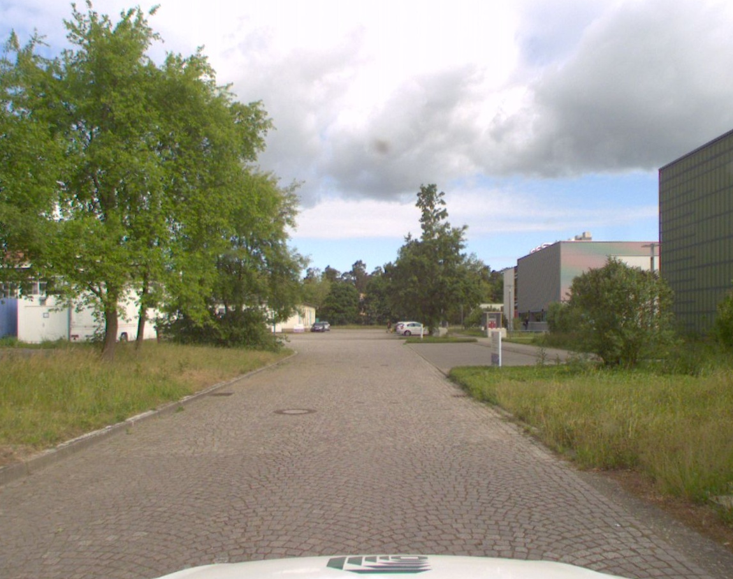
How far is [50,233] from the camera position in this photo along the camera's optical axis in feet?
49.2

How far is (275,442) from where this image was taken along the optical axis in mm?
8181

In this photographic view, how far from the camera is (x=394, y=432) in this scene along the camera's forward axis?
8.68m

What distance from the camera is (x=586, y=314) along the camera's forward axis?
17.3 metres

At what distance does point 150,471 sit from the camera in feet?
21.7

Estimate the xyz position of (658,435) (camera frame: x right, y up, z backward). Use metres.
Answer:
(3.37, -1.67, -7.05)

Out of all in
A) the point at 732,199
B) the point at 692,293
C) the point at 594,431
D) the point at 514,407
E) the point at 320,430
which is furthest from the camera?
the point at 692,293

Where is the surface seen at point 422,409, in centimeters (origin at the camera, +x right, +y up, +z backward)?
(101, -217, -1109)

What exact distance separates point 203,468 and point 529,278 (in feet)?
211

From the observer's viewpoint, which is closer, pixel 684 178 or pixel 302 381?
pixel 302 381

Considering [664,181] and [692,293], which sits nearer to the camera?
[692,293]

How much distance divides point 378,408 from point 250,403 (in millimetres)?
2628

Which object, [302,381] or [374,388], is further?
[302,381]

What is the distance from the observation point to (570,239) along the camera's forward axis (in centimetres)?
5650

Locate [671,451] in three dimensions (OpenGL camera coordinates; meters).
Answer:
(2.83, -1.50, -5.65)

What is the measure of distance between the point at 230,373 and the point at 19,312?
2431 cm

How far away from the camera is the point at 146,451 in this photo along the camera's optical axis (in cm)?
789

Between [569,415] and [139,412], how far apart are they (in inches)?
267

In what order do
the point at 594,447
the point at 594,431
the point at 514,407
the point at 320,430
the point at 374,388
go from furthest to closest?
the point at 374,388 → the point at 514,407 → the point at 320,430 → the point at 594,431 → the point at 594,447

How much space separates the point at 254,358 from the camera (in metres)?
22.4

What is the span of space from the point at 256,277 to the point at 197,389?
1194 centimetres

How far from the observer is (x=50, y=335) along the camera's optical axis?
116 ft

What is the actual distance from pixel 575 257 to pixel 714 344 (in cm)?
3993
